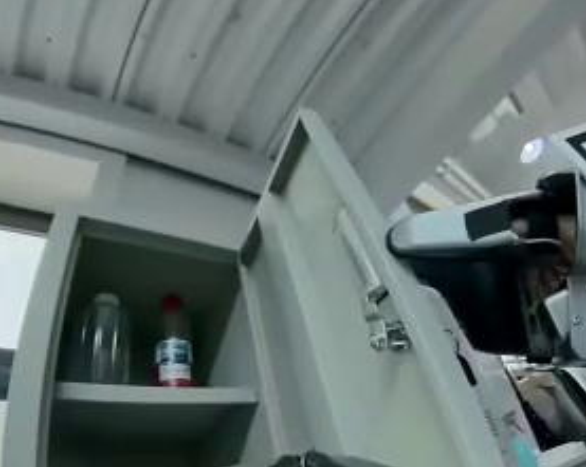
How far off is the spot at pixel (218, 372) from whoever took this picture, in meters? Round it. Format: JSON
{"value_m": 0.52}
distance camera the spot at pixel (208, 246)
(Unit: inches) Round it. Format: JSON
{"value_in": 19}
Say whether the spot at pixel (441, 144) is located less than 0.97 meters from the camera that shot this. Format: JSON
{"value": false}
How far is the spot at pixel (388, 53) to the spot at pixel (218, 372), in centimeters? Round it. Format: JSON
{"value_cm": 152}
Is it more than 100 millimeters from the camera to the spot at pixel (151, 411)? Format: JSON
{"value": true}
